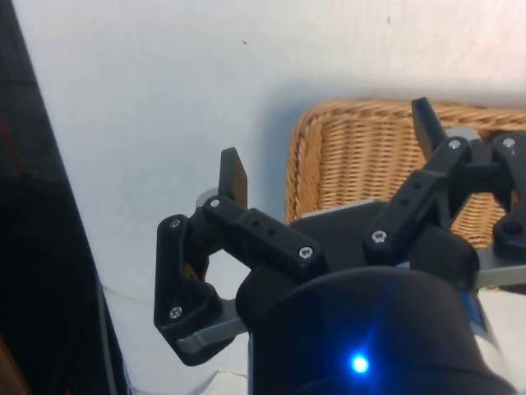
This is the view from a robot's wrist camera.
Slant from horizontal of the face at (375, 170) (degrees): 2
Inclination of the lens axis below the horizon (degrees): 51
